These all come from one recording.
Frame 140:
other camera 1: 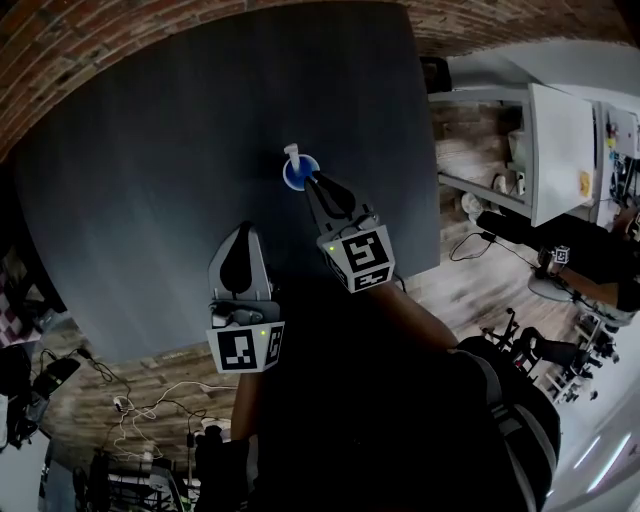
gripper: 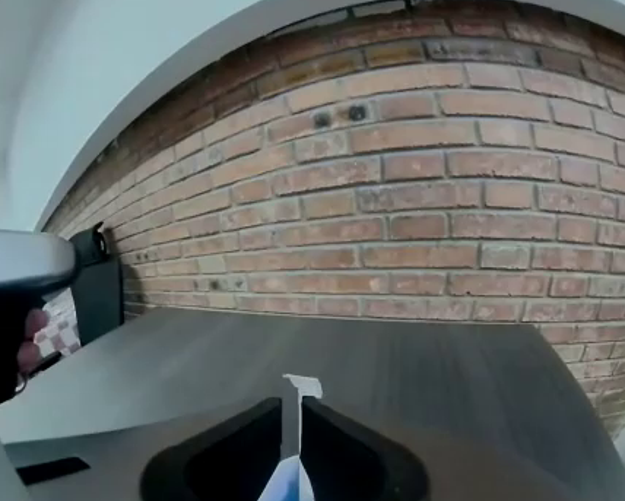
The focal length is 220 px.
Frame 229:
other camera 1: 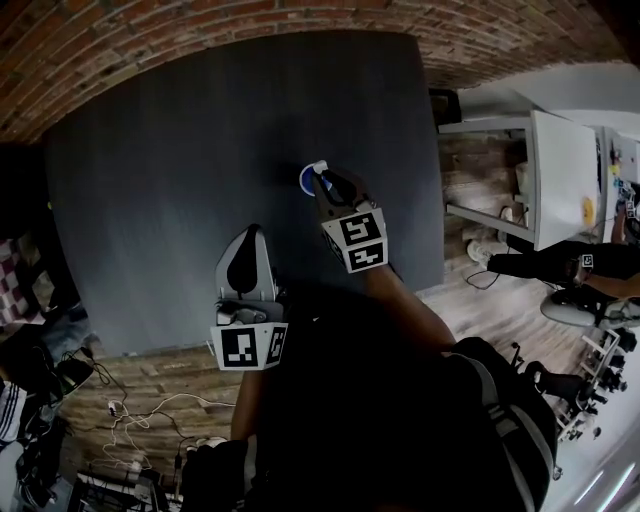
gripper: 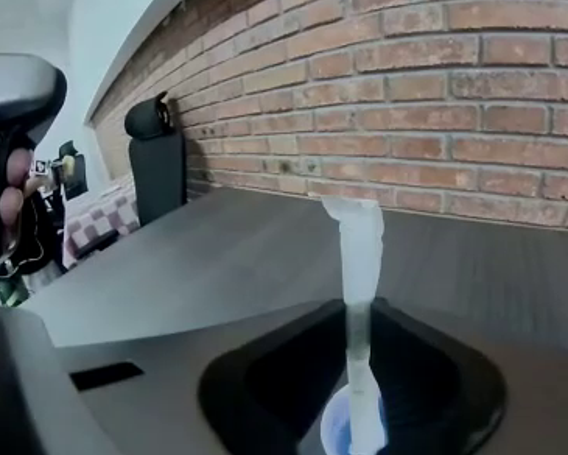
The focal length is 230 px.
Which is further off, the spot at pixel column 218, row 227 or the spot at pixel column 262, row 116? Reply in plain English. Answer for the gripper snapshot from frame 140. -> Probably the spot at pixel column 218, row 227.
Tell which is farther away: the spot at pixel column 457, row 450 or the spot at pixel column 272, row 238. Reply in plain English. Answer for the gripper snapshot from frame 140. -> That would be the spot at pixel column 272, row 238.
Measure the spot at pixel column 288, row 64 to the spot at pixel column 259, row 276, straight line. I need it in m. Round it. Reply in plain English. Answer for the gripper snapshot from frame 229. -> About 0.45 m apart.
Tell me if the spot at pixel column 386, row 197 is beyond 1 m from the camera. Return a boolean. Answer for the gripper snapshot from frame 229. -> False
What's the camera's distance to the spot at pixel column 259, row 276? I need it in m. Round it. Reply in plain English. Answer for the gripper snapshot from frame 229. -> Roughly 0.42 m from the viewpoint.
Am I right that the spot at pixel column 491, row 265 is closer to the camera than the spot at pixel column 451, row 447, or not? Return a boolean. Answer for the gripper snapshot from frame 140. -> False
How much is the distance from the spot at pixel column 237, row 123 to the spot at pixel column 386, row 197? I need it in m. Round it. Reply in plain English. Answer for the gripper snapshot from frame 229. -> About 0.49 m.
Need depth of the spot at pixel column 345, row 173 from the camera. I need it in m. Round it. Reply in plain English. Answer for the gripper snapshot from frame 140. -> About 0.43 m.
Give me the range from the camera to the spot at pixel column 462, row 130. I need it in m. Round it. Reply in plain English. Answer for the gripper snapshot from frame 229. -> The depth is 0.29 m.
